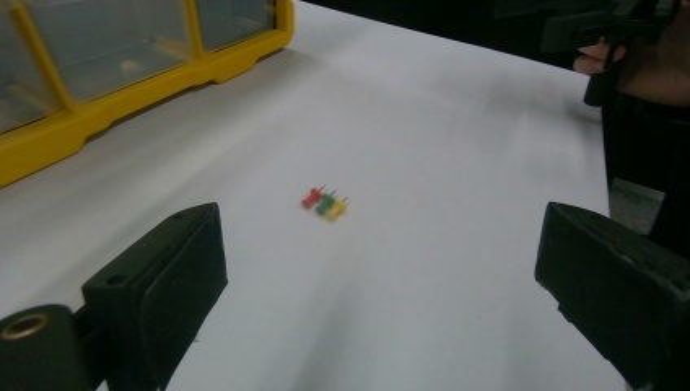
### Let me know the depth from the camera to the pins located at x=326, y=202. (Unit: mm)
240 mm

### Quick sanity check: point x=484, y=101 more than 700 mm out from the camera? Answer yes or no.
No

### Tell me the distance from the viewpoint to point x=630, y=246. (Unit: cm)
7.0 cm

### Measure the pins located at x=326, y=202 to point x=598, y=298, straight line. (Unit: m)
0.180 m

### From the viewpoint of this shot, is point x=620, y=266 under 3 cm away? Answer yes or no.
No

